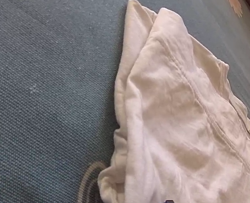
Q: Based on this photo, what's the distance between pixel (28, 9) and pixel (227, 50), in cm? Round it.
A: They're about 29 centimetres apart.
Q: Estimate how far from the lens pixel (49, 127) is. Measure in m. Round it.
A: Roughly 0.12 metres.
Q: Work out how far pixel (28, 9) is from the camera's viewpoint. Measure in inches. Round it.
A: Roughly 5 inches.
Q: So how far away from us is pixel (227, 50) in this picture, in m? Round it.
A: Around 0.34 metres.
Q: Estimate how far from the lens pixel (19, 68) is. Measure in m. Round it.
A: Looks like 0.11 metres.
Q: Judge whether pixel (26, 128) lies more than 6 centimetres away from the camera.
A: Yes.
